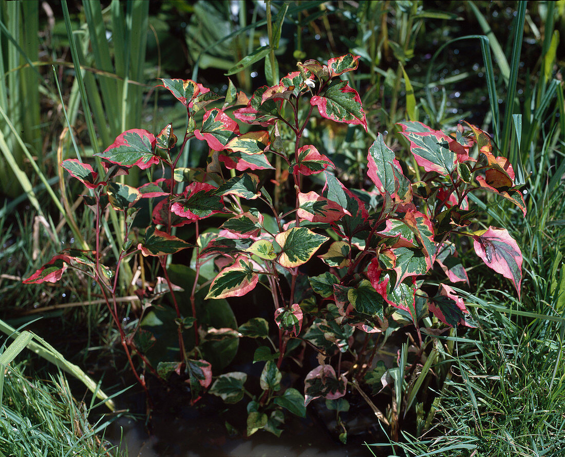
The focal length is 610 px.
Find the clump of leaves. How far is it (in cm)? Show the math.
Pixel: (297, 237)
Edge pixels: (29, 278), (507, 234)
Span in pixels = √((507 - 29)² + (278 - 234)²) = 480 px
Actual span ≈ 42.0 cm
Depth = focal length · actual span / span in pixels = 610 · 42.0 / 480 = 53.4 cm
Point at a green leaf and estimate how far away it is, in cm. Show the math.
Pixel: (131, 150)
Edge pixels: (94, 154), (154, 147)
Span in pixels = √((154 - 94)² + (154 - 147)²) = 60 px
Actual span ≈ 5.0 cm
Depth = focal length · actual span / span in pixels = 610 · 5.0 / 60 = 50.8 cm
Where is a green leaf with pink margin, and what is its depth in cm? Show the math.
Pixel: (500, 254)
Edge pixels: (484, 232), (521, 280)
Span in pixels = √((521 - 484)² + (280 - 232)²) = 61 px
Actual span ≈ 5.0 cm
Depth = focal length · actual span / span in pixels = 610 · 5.0 / 61 = 50.0 cm
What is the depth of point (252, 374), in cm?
66.7
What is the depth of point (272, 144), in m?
0.50
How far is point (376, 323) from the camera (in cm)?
52.1
